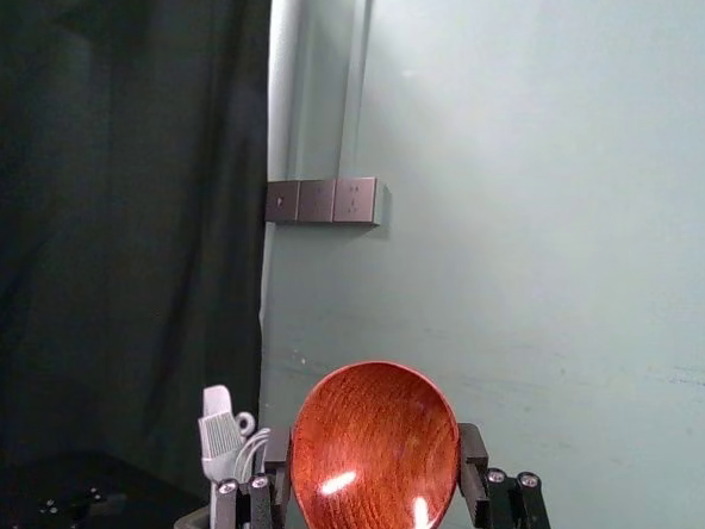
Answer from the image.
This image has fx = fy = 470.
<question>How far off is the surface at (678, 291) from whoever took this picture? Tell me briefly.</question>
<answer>68.1 cm.</answer>
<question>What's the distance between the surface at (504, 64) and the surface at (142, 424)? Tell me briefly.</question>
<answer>Roughly 94.9 cm in a straight line.</answer>
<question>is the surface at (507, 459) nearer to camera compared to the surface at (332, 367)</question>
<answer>Yes</answer>
